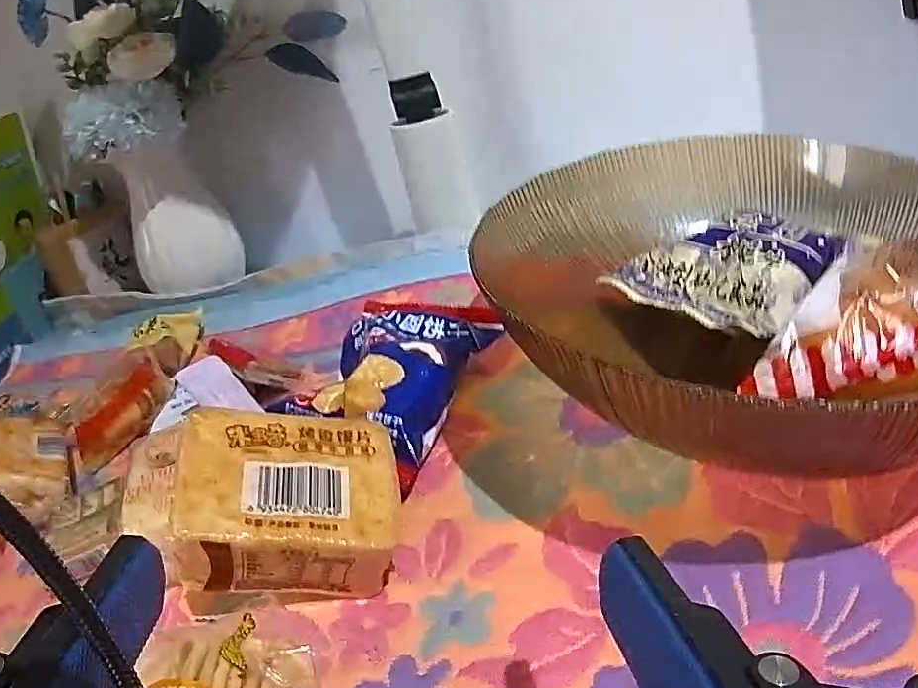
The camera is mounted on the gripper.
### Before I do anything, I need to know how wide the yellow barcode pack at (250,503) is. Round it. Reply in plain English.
The yellow barcode pack at (250,503) has a width of 6 centimeters.

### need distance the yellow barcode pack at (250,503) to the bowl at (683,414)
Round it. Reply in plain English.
As the crow flies, the yellow barcode pack at (250,503) to the bowl at (683,414) is 13 centimeters.

